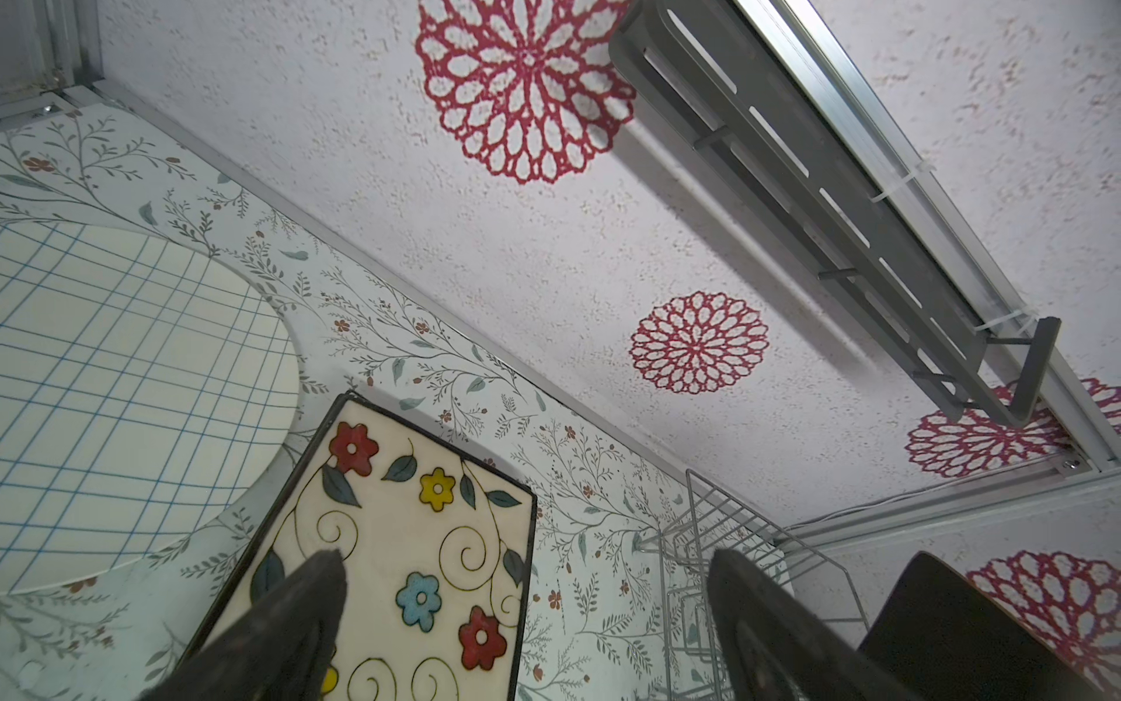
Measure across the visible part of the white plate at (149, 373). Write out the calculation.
Actual size ≈ 24.7 cm
Opposite edges: (149, 236), (149, 551)
Size in pixels = 551 - 236 = 315 px
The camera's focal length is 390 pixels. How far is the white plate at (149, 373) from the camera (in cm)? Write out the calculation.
Depth = focal length × actual size / size in pixels = 390 × 24.7 / 315 = 30.6 cm
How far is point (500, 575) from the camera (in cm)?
34.3
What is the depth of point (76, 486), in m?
0.249
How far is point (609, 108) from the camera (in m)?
0.368
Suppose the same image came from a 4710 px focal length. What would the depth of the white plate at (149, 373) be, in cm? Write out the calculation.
Depth = focal length × actual size / size in pixels = 4710 × 24.7 / 315 = 369.3 cm
